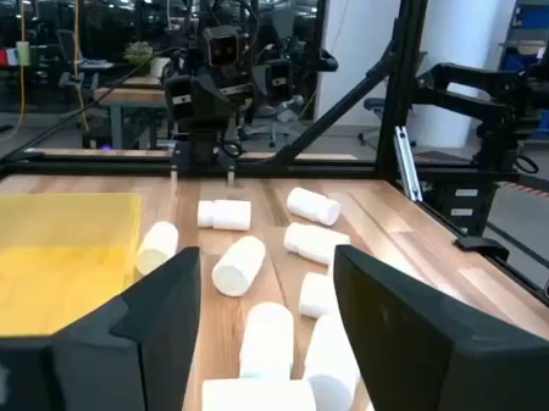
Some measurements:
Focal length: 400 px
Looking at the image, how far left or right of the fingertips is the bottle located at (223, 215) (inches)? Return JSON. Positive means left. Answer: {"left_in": 1.1}
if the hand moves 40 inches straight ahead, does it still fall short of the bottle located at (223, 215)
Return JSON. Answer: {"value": false}
